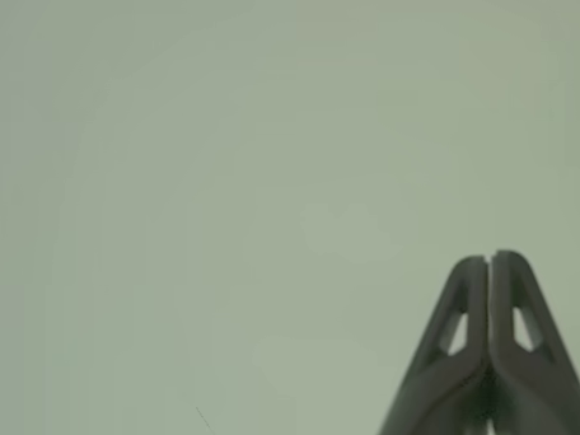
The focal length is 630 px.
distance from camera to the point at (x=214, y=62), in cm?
53.6cm, roughly.
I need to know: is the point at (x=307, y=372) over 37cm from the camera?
Yes.
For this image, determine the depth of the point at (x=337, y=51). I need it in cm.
Approximately 51.7cm.
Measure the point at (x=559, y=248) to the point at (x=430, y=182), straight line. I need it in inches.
About 6.1in.
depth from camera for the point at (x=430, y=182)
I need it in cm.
The depth is 57.1cm.
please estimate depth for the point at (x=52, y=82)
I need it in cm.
I'd say 56.1cm.
